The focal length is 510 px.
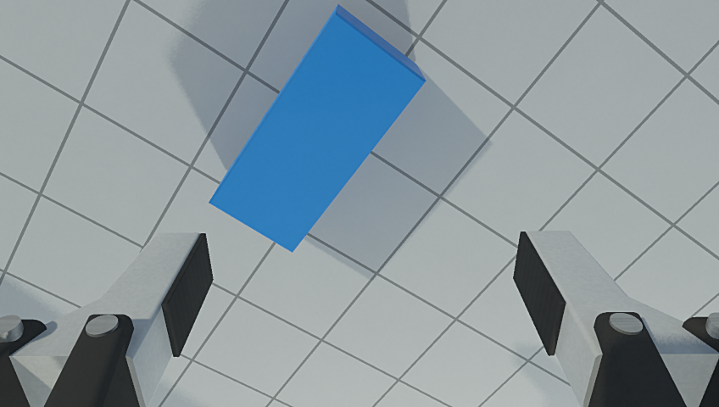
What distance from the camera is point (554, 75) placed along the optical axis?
0.209 metres

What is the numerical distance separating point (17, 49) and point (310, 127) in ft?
0.410

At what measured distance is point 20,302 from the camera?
0.839 ft

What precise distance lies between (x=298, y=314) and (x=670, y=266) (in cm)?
18.6

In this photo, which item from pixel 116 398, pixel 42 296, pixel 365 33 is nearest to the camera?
pixel 116 398

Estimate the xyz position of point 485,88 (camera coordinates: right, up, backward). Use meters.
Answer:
(0.052, 0.048, -0.211)

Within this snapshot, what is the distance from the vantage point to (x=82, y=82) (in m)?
0.209

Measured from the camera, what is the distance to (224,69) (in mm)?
207

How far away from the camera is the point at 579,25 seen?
0.659 feet

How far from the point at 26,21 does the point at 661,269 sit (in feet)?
0.992

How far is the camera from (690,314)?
0.263 m

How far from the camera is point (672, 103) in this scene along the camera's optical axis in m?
0.215

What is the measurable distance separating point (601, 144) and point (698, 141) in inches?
1.66

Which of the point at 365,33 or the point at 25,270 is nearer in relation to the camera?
the point at 365,33

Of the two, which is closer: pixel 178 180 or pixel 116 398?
pixel 116 398

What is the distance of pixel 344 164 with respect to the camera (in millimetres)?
190

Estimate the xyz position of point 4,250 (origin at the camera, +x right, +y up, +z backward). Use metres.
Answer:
(-0.170, -0.022, -0.243)
